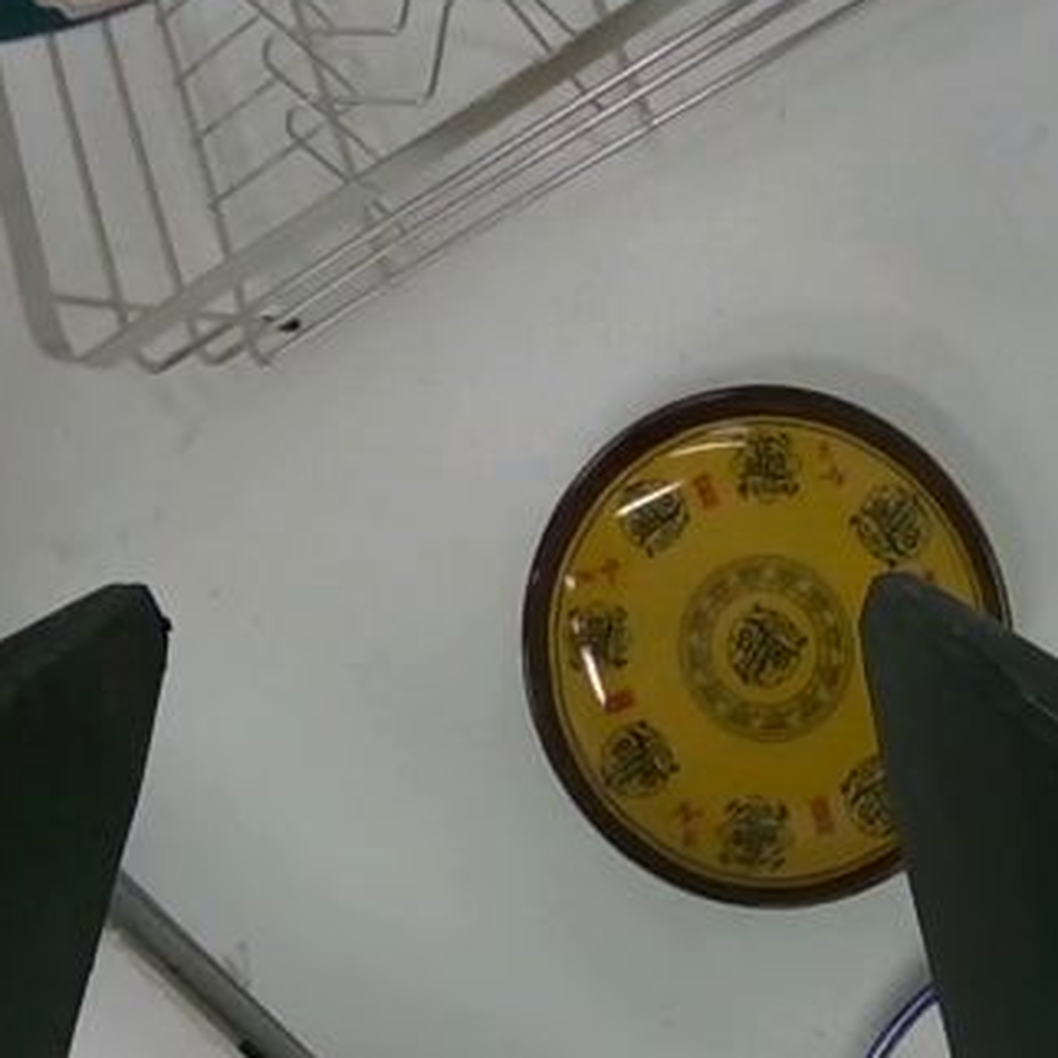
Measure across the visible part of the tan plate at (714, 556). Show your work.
Actual size ≈ 14.9 cm
Edges: (650, 869), (848, 404)
Size in pixels = √((848 − 650)² + (869 − 404)²) = 505 px
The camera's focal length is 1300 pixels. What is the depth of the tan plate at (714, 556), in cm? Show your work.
Depth = focal length × actual size ÷ size in pixels = 1300 × 14.9 ÷ 505 = 38.4 cm
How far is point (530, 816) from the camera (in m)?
0.426
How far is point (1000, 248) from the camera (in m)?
0.379
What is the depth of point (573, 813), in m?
0.419
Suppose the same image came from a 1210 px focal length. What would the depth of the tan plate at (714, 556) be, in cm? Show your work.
Depth = focal length × actual size ÷ size in pixels = 1210 × 14.9 ÷ 505 = 35.7 cm
